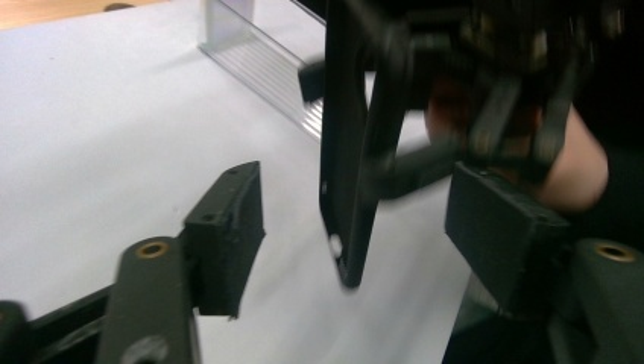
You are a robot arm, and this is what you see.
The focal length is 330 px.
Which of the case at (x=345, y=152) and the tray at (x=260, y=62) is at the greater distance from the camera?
the tray
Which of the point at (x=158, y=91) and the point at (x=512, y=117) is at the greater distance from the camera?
the point at (x=158, y=91)
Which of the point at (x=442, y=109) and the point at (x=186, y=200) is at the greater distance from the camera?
the point at (x=186, y=200)
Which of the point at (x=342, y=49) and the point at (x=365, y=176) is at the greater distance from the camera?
the point at (x=342, y=49)
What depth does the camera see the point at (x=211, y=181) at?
11.6 inches
